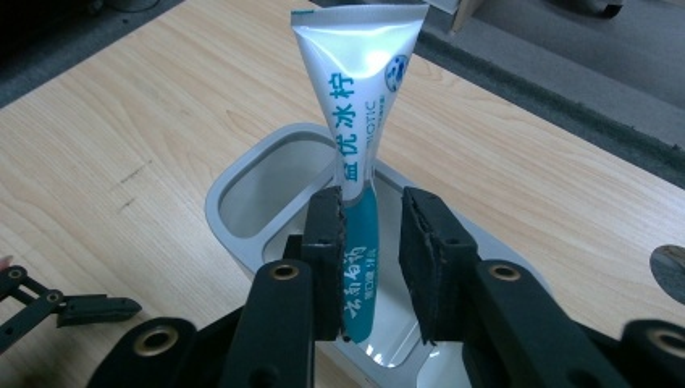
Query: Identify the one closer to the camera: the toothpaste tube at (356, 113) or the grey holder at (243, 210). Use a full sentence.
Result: Comparing the toothpaste tube at (356, 113) with the grey holder at (243, 210), the nearer to the camera is the toothpaste tube.
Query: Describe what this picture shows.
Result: A black gripper is at a white and teal toothpaste tube above a grey compartmented container on a light wooden table.
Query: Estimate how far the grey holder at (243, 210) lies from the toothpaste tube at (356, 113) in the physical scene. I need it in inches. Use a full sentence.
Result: From the toothpaste tube at (356, 113) to the grey holder at (243, 210) it is 4.4 in.
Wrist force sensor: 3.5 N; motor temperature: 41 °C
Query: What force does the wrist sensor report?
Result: 3.5 N
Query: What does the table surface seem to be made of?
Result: Light wood or wood laminate
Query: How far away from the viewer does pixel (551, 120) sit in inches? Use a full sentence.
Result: Pixel (551, 120) appears at a camera distance of 45.0 in.
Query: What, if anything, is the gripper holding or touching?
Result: It seems to be touching a white and teal toothpaste tube between its jaws.
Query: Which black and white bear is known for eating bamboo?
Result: The giant panda
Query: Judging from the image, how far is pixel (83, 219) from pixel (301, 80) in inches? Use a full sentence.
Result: In the real scene, pixel (83, 219) and pixel (301, 80) are separated by 8.8 in, point to point.
